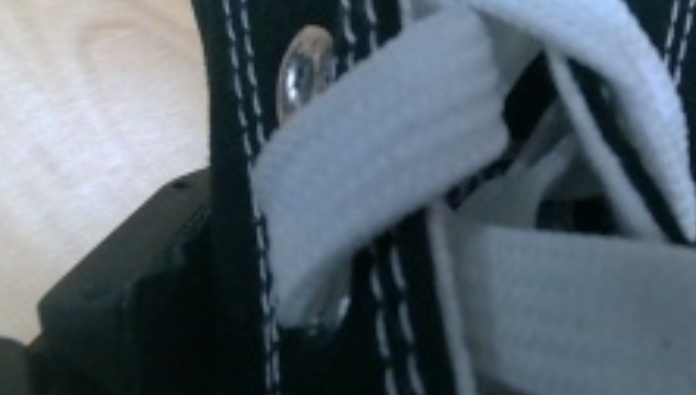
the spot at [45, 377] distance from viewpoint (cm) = 7
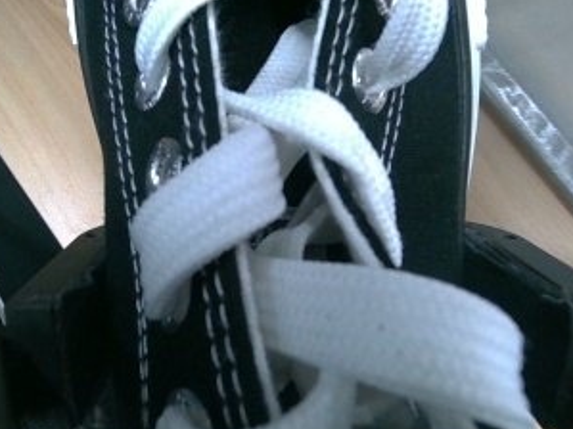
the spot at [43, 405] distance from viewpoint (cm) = 6
